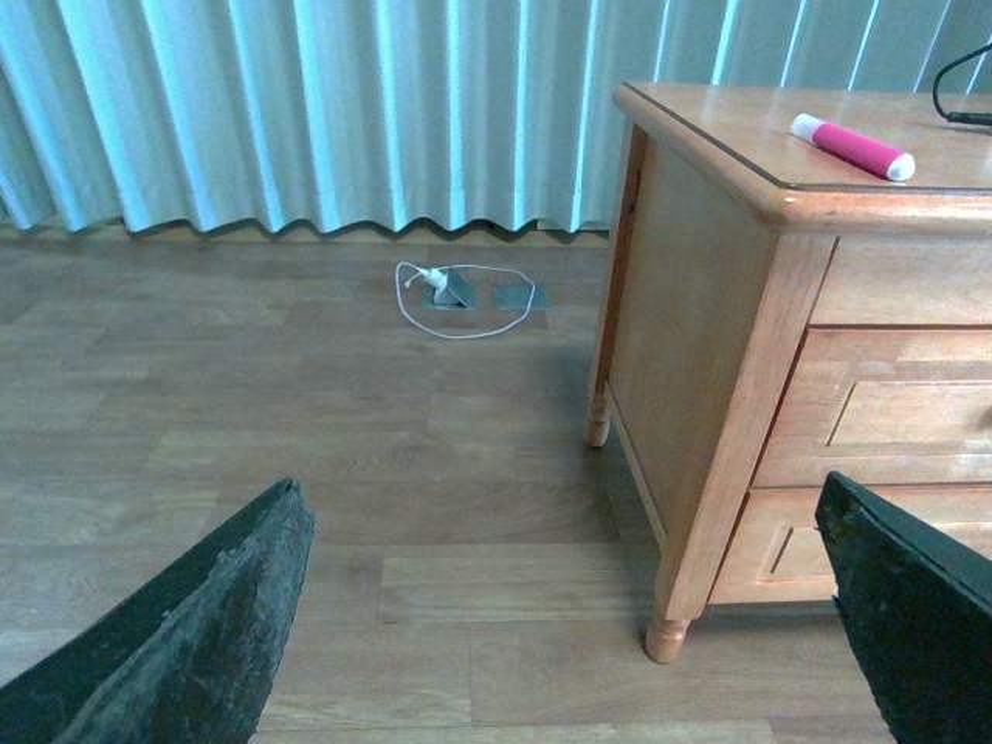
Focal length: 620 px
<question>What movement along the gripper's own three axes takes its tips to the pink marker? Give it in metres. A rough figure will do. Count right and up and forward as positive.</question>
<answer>(+0.23, +0.00, +0.31)</answer>
